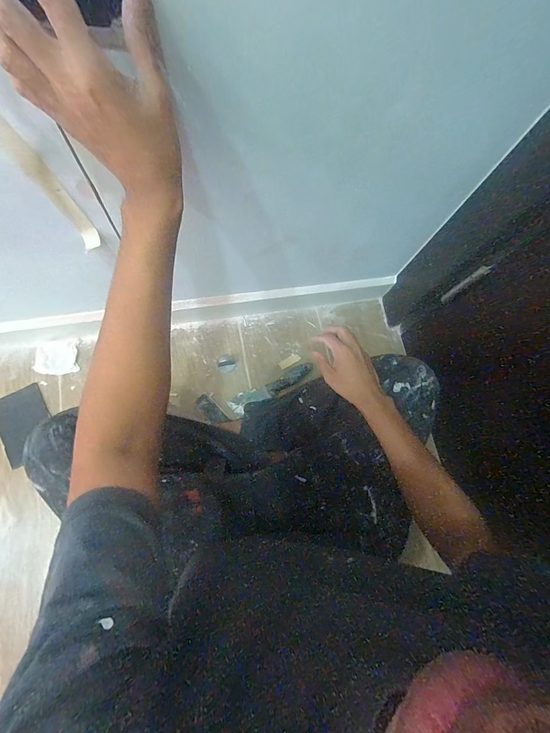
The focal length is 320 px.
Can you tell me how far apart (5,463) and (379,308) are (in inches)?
40.14

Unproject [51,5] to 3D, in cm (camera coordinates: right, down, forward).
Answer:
(-14.6, -23.7, 21.0)

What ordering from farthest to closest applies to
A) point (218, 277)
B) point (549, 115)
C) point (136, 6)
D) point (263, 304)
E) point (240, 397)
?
point (263, 304) → point (240, 397) → point (218, 277) → point (549, 115) → point (136, 6)

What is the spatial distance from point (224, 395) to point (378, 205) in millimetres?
541

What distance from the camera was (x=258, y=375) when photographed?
0.831m

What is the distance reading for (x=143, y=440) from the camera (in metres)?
0.313

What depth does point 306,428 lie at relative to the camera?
0.635 m

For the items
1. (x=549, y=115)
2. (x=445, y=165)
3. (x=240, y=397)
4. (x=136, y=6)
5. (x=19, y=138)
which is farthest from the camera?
(x=240, y=397)

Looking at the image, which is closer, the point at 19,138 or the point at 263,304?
the point at 19,138

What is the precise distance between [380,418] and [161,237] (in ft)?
1.415

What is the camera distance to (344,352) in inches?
22.77

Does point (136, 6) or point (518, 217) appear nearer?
point (136, 6)

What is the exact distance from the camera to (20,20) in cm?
21.6

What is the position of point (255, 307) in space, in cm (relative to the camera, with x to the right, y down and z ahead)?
(-5.5, -16.3, 88.8)

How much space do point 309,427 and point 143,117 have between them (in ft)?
1.719

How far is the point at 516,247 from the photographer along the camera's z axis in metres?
0.456

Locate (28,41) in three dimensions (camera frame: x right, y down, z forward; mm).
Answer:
(-171, -226, 223)

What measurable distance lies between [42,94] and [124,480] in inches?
12.57

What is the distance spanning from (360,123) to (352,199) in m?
0.122

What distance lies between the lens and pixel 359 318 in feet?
3.079

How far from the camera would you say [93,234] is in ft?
1.557

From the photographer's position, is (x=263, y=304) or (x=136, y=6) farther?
(x=263, y=304)

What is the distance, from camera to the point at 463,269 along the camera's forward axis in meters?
0.601
